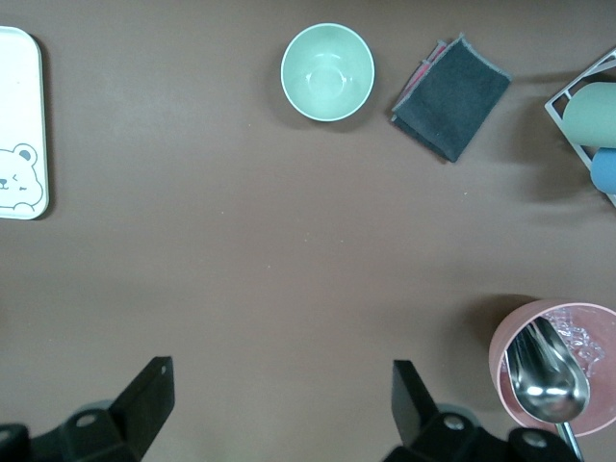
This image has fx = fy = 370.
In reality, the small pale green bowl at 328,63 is 4.8 inches wide.
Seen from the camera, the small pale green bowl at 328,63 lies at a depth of 20.2 inches.
